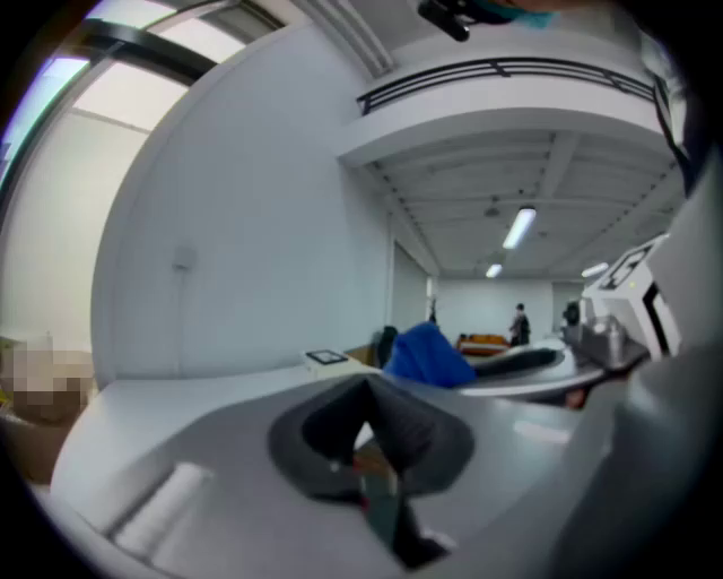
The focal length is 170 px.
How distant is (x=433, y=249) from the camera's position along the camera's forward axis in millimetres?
3862

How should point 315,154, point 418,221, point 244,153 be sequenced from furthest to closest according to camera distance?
1. point 418,221
2. point 315,154
3. point 244,153

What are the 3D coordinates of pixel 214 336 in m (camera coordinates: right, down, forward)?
(-0.650, 0.205, 0.594)

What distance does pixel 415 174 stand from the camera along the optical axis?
1.681 metres

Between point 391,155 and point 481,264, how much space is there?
427.2 cm

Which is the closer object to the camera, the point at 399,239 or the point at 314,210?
the point at 314,210

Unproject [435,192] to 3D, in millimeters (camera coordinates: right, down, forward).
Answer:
(955, -1269, 1955)

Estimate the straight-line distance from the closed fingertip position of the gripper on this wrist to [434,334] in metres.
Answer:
0.057

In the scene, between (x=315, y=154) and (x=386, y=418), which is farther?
(x=315, y=154)

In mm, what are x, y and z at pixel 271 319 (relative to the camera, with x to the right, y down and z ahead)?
(-489, 161, 848)

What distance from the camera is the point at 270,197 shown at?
802 mm

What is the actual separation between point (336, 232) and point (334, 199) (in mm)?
273

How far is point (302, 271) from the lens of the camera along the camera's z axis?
40.17 inches

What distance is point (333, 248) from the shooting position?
1.266 metres

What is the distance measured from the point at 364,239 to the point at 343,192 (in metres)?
0.483

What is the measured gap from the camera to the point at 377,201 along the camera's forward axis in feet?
6.210

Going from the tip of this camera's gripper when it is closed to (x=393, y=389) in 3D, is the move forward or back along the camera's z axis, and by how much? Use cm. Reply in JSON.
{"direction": "back", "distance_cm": 2.8}

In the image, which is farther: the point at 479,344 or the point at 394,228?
the point at 479,344

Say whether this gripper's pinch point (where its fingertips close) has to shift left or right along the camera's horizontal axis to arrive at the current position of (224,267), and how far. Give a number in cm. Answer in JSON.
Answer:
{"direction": "left", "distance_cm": 62.6}

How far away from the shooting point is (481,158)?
1248mm

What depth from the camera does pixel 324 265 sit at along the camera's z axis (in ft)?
3.892

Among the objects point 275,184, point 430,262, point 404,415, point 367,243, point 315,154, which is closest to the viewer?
point 404,415

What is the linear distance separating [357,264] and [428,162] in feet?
4.268

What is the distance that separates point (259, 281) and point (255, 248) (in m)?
0.167

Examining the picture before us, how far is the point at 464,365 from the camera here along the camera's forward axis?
0.117m

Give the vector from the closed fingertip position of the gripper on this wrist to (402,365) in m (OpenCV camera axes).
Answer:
(0.022, 0.004, 0.010)

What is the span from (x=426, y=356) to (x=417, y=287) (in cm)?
405.1
